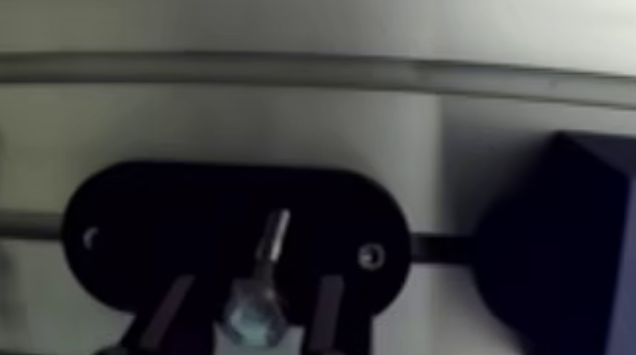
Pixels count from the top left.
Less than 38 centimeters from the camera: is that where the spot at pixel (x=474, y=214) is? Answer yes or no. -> yes
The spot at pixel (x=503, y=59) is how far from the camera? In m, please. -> ~0.204 meters
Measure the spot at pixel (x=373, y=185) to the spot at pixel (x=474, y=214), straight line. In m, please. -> ~0.031 meters
